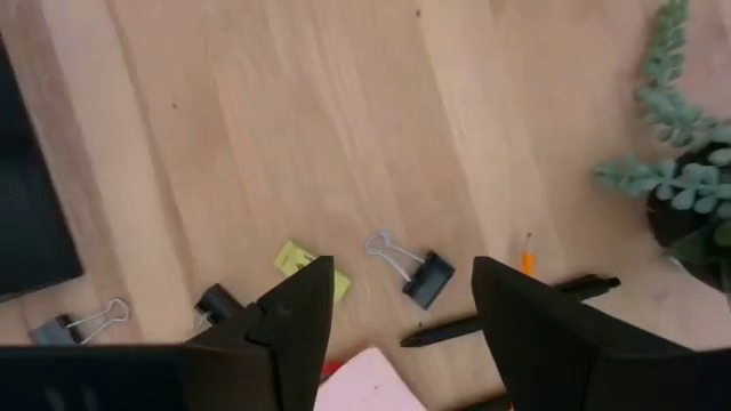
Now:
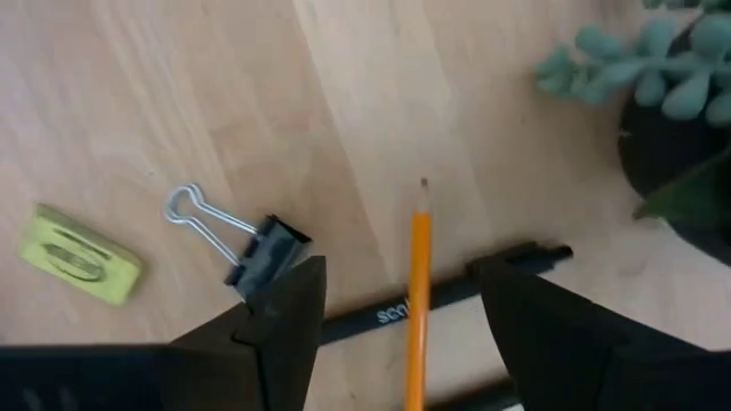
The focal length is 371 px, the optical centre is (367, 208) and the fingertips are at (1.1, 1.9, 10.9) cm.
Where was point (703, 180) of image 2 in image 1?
[695, 242]
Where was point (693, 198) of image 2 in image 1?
[691, 250]
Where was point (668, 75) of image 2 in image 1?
[674, 187]
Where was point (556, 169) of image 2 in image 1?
[608, 229]
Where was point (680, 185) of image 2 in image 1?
[684, 243]
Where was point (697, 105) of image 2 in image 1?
[689, 203]
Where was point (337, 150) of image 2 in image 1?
[472, 213]
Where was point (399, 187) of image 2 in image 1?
[511, 237]
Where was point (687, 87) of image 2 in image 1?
[683, 194]
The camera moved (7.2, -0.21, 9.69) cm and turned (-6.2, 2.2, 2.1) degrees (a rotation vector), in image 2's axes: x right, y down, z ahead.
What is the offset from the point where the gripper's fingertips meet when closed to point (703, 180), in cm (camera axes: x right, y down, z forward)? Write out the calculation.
Match in image 1: (695, 242)
Lens distortion: small, but the point shifts too little to triangulate reliably
Estimated depth ≈ 8.9 cm
Right of the camera = (x - centre x) · depth / focal length = (703 - 367) · 8.9 / 371 = 8.1 cm
Down from the camera = (y - centre y) · depth / focal length = (180 - 208) · 8.9 / 371 = -0.7 cm
From the fingertips = (right, down, depth) - fingertips = (8.1, -0.7, 8.9) - (1.1, 1.9, 10.9) = (7.0, -2.6, -2.0) cm
Between the fingers? no
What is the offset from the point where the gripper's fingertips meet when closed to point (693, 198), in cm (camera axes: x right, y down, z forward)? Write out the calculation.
Match in image 1: (691, 250)
Lens distortion: small, but the point shifts too little to triangulate reliably
Estimated depth ≈ 9.1 cm
Right of the camera = (x - centre x) · depth / focal length = (693 - 367) · 9.1 / 371 = 8.0 cm
Down from the camera = (y - centre y) · depth / focal length = (198 - 208) · 9.1 / 371 = -0.2 cm
From the fingertips = (right, down, depth) - fingertips = (8.0, -0.2, 9.1) - (1.1, 1.9, 10.9) = (6.9, -2.1, -1.8) cm
Between the fingers? no
